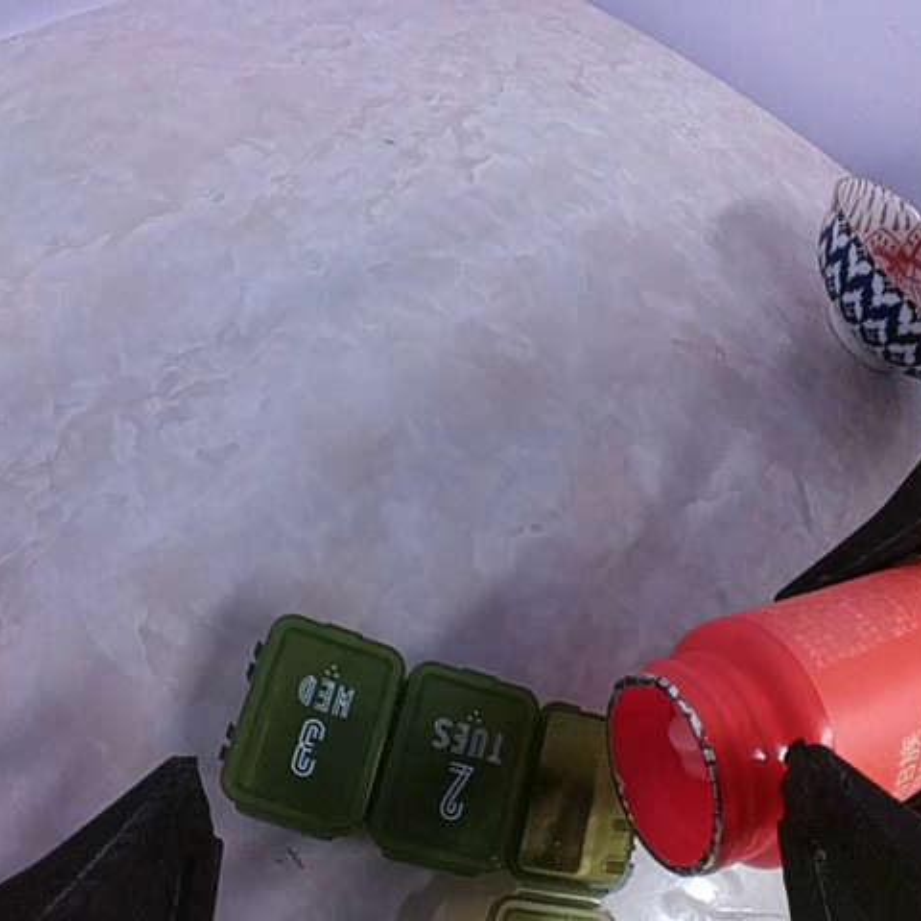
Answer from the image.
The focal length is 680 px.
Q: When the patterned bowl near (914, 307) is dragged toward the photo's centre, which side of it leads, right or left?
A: left
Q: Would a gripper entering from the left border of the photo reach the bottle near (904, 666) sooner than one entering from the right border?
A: no
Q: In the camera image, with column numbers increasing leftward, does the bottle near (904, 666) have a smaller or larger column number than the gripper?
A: smaller
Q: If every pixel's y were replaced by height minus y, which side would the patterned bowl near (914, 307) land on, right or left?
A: right
